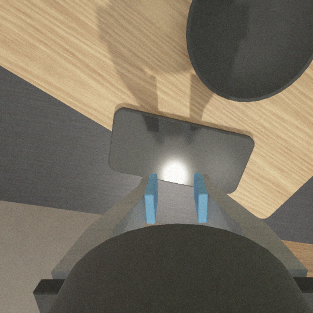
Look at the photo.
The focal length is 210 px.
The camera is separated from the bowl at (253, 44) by 0.171 metres.
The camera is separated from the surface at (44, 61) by 0.194 metres.
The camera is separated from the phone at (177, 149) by 0.211 metres.
